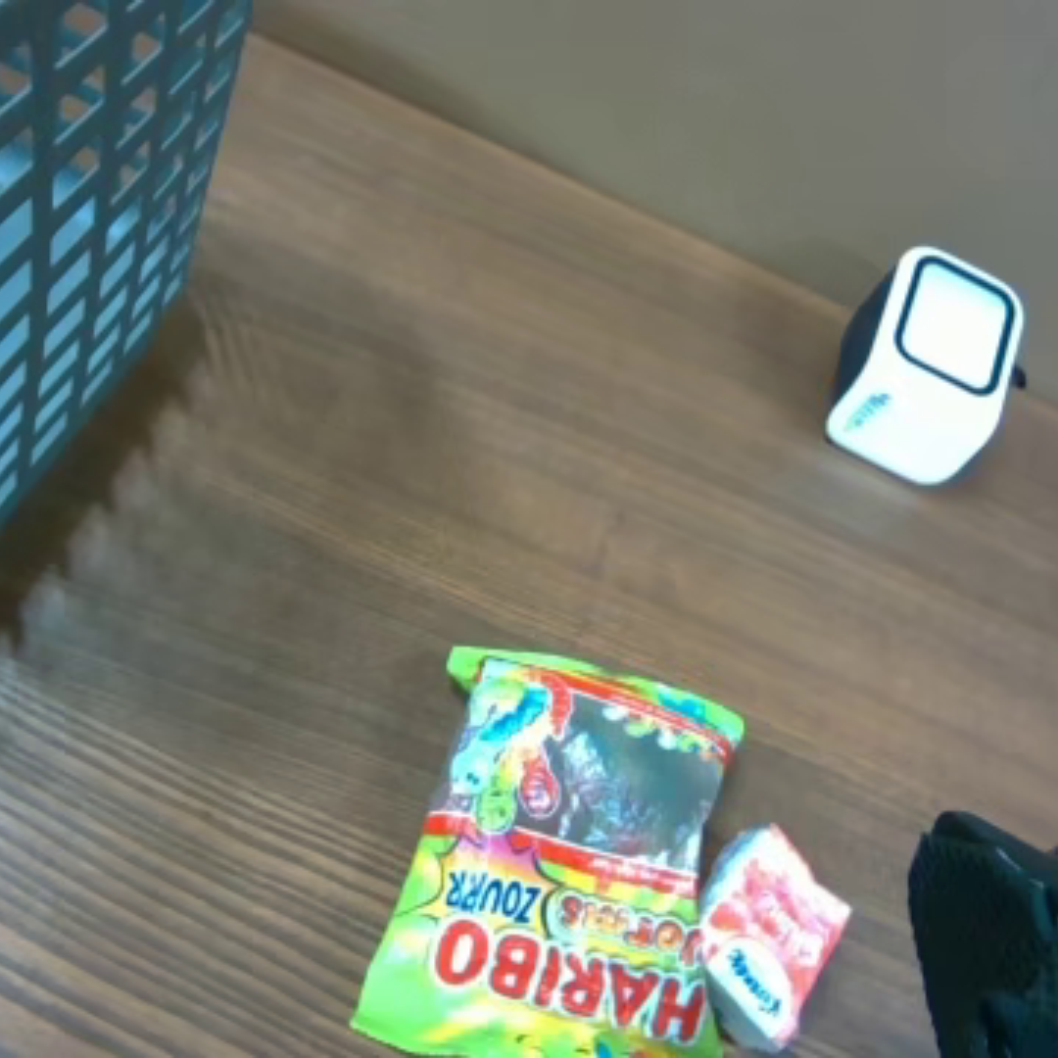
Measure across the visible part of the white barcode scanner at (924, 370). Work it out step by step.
Real span ≈ 14.1 cm
Edge pixels: (873, 461), (982, 270)
Apparent span = √((982 − 873)² + (461 − 270)²) = 220 px
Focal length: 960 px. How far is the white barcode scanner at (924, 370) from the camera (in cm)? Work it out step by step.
Distance from the camera = focal length × real span ÷ apparent span = 960 × 14.1 ÷ 220 = 61.5 cm
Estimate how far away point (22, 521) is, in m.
0.42
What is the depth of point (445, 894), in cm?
35.4
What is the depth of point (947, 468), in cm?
59.3
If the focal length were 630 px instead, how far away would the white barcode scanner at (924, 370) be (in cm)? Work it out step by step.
Distance from the camera = focal length × real span ÷ apparent span = 630 × 14.1 ÷ 220 = 40.4 cm
